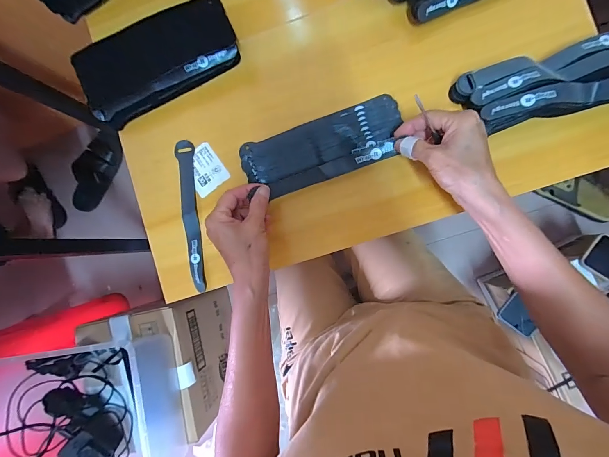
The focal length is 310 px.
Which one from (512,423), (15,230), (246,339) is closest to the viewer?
(512,423)

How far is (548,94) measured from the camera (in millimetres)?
308

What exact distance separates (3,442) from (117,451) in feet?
0.615

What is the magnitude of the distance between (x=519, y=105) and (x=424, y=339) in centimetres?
26.2

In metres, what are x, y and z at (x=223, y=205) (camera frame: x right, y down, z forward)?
(-0.088, -0.025, 0.340)

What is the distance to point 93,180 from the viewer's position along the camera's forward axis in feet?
3.297

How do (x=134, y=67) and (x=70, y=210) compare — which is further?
(x=70, y=210)

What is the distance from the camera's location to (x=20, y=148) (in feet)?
3.112

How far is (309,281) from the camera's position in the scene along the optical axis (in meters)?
0.479

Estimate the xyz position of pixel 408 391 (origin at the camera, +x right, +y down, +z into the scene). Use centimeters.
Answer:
(8.3, 13.0, 24.2)

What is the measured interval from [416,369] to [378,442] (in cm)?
8.2

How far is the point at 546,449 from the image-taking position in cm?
16.6

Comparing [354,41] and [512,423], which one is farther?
[354,41]

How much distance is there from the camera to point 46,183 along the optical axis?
103.1cm

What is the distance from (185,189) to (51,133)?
2.932 feet

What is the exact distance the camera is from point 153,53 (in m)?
0.398

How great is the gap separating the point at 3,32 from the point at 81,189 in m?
0.464

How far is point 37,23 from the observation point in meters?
0.716

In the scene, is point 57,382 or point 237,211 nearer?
point 237,211

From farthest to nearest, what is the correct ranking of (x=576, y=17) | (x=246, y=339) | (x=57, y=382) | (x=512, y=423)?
(x=57, y=382)
(x=576, y=17)
(x=246, y=339)
(x=512, y=423)

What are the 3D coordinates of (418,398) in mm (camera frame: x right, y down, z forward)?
(87, 130, 231)

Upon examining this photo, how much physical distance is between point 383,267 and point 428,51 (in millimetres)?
292

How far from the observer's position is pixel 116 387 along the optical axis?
2.119 ft
